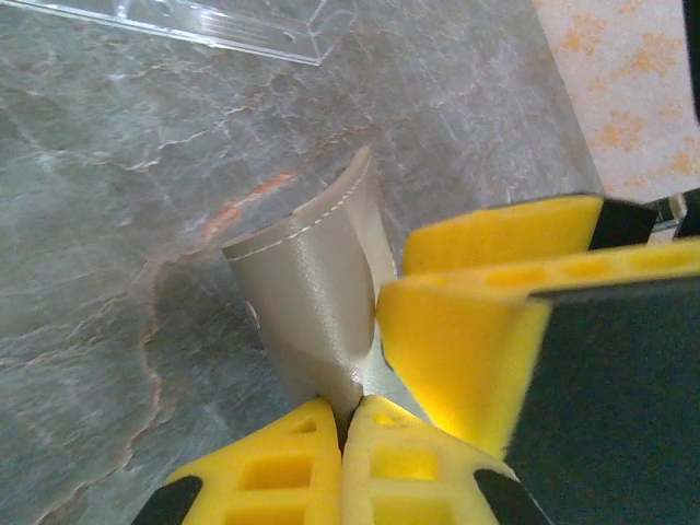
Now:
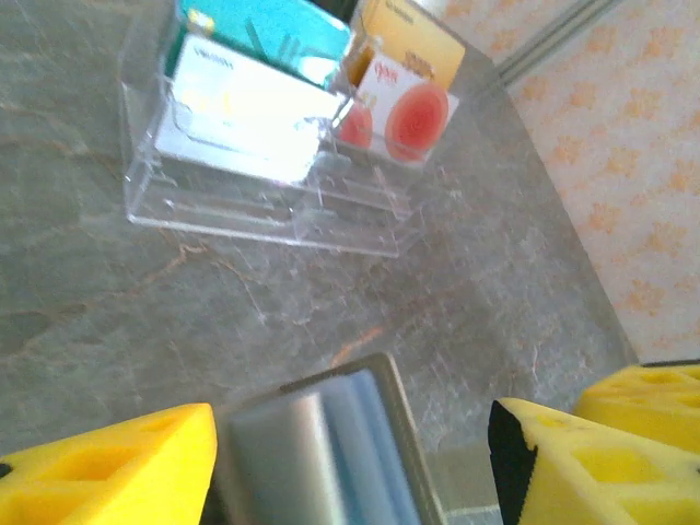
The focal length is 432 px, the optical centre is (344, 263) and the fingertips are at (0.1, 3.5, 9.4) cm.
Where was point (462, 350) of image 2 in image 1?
[418, 200]
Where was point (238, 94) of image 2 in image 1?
out of view
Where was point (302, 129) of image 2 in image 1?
out of view
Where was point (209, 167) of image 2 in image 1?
out of view
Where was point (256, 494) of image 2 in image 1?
out of view
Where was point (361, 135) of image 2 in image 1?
out of view
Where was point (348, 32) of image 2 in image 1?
out of view
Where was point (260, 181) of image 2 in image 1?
out of view
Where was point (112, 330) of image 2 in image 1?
out of view
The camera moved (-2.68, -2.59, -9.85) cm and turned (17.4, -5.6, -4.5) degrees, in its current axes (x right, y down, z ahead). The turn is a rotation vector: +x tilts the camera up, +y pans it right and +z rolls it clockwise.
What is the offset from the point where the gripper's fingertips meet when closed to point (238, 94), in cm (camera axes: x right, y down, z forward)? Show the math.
Match in image 1: out of view, so can't triangulate
Depth by eye: about 20.6 cm
Right of the camera = (x - centre x) * depth / focal length = (238 - 344) * 20.6 / 432 = -5.1 cm
Down from the camera = (y - centre y) * depth / focal length = (94 - 263) * 20.6 / 432 = -8.1 cm
Offset = (right, down, depth) - fingertips = (-5.1, -8.1, 20.6) - (0.1, 3.5, 9.4) = (-5.2, -11.6, 11.2) cm
Between the fingers? no
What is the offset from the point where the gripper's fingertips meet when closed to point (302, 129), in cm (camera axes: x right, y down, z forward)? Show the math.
Match in image 1: out of view, so can't triangulate
Depth by eye: about 23.6 cm
Right of the camera = (x - centre x) * depth / focal length = (302 - 344) * 23.6 / 432 = -2.3 cm
Down from the camera = (y - centre y) * depth / focal length = (129 - 263) * 23.6 / 432 = -7.3 cm
Offset = (right, down, depth) - fingertips = (-2.3, -7.3, 23.6) - (0.1, 3.5, 9.4) = (-2.4, -10.8, 14.2) cm
Between the fingers? no
